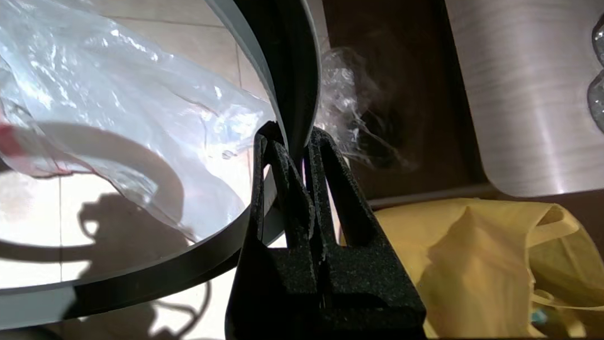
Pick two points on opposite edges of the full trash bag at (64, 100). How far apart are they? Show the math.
Actual span ≈ 21.1 cm
Endpoints: (22, 173), (112, 20)
Apparent span = √((112 − 22)² + (173 − 20)²) = 178 px
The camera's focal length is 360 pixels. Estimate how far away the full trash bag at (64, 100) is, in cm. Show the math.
Depth = focal length × actual span / apparent span = 360 × 21.1 / 178 = 42.7 cm
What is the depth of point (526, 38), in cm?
39.8
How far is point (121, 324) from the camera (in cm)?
53.3
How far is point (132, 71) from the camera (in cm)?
46.4
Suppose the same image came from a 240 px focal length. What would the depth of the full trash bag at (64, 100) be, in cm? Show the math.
Depth = focal length × actual span / apparent span = 240 × 21.1 / 178 = 28.4 cm
